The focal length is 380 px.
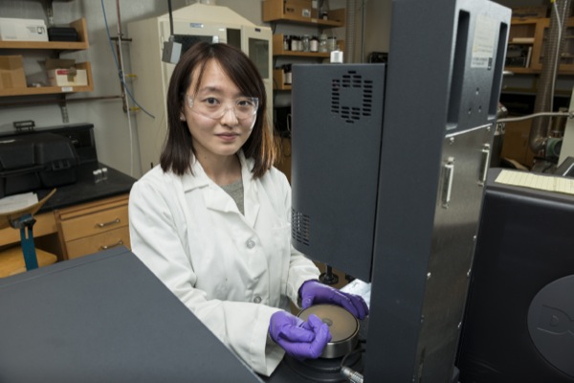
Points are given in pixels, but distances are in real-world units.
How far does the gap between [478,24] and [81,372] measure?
58 cm

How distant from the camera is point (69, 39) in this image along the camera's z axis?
2.28 meters

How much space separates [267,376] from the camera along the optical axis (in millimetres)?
753

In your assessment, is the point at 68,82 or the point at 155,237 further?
the point at 68,82

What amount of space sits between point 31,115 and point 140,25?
3.02 ft

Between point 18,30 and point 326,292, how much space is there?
7.42 feet

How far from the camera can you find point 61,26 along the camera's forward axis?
2.39 m

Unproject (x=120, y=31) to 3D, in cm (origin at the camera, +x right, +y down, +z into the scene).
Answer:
(-115, -111, 264)

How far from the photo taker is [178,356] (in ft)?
1.12

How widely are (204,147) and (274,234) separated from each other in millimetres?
338

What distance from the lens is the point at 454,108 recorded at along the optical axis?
0.47m

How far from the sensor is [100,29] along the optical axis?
267 centimetres

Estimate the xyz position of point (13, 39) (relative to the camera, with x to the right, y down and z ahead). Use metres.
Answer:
(-1.49, -0.83, 2.09)

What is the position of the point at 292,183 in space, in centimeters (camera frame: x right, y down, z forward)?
(1, -1, 69)

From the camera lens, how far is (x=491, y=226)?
769 mm

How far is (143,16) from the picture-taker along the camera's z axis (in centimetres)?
283

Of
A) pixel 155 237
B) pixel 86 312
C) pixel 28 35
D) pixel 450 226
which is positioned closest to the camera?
pixel 86 312

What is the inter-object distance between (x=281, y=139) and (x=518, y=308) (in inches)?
124

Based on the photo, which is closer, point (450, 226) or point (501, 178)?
point (450, 226)

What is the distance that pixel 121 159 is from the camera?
9.73 ft

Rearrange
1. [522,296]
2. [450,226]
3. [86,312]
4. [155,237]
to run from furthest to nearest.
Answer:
[155,237] → [522,296] → [450,226] → [86,312]

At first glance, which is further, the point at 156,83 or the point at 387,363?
the point at 156,83

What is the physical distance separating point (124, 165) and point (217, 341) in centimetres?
291
